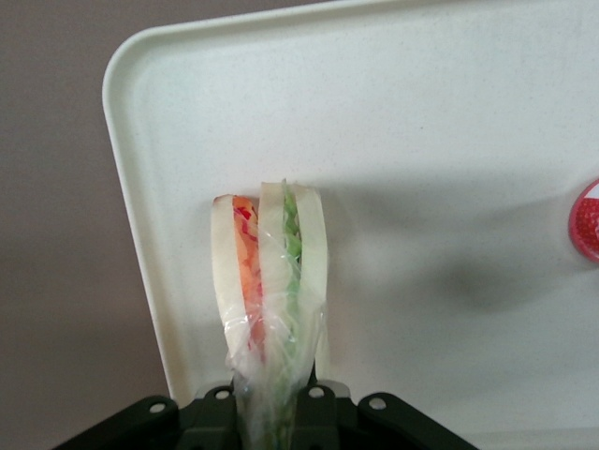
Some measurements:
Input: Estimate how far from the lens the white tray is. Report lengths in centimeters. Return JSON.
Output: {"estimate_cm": 17.9}
